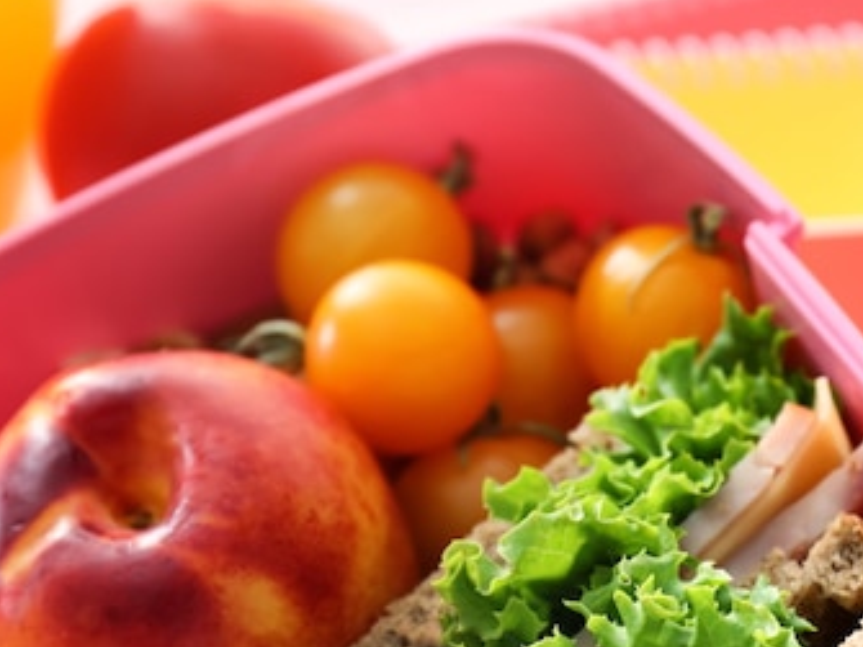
**Question:** Report the depth value at the nectarine.
**Answer:** ~45.5 centimetres.

**Question:** Between the red tomato at (x=184, y=70) and the sliced ham at (x=833, y=496), what's closest to the camera?
**Answer:** The sliced ham.

**Question:** Give an estimate of the distance between the red tomato at (x=184, y=70) and the sliced ham at (x=833, y=496).
**Answer:** ~15.1 centimetres.

**Question:** What's the range from the camera to the orange cherry tomato at (x=405, y=354)?
**Answer:** ~49.2 centimetres.

**Question:** How far back from the lens is the surface at (x=583, y=109)?
**Answer:** ~53.0 centimetres.

**Question:** Estimate depth: the surface at (x=622, y=297).
**Answer:** ~50.4 centimetres.

